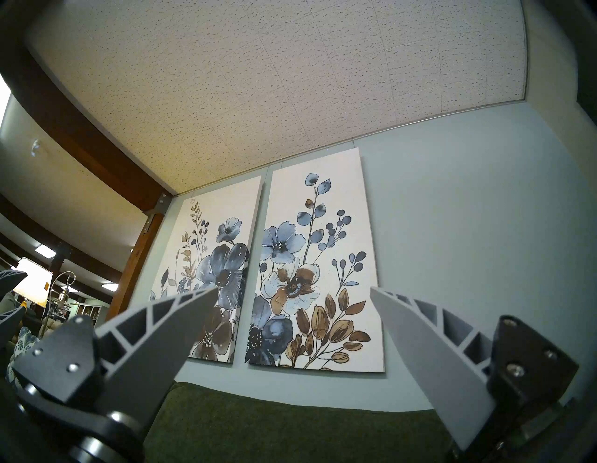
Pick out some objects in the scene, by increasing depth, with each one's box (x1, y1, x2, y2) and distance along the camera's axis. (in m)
dark green sofa: [144, 382, 450, 463], 0.567 m
floral canvas painting: [245, 148, 384, 372], 0.991 m
floral canvas painting: [150, 176, 261, 362], 1.461 m
wooden beam: [106, 214, 164, 321], 1.564 m

